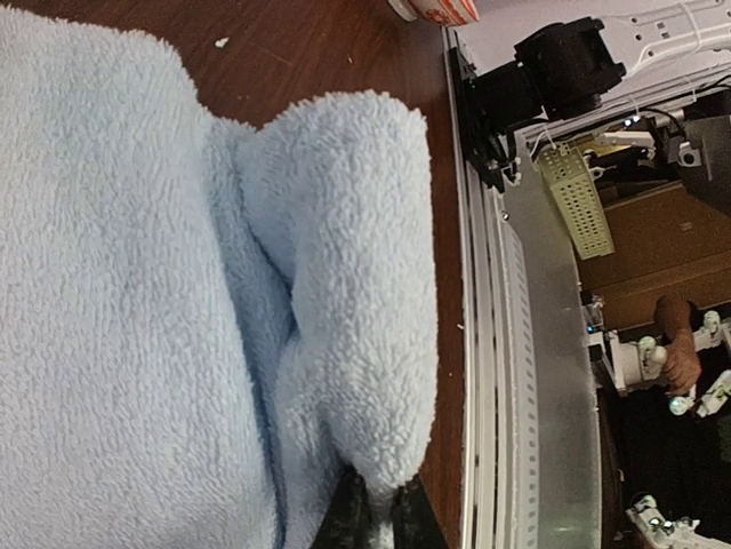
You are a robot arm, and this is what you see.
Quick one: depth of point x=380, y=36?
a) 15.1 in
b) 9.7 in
b
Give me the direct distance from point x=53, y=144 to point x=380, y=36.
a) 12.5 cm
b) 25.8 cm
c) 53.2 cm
b
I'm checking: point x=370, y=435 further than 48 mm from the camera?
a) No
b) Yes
b
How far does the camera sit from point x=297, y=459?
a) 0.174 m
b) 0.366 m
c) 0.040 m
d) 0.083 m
d
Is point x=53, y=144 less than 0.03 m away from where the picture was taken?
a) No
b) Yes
a
